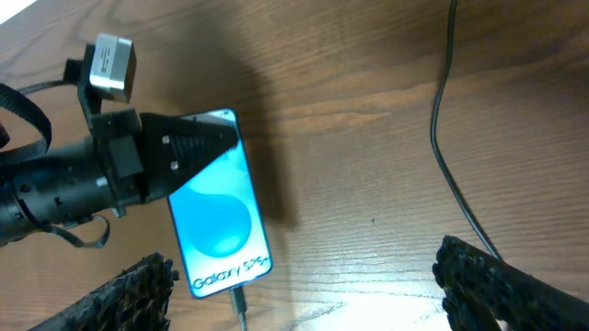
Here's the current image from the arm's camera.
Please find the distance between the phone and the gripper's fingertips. 7.2 in
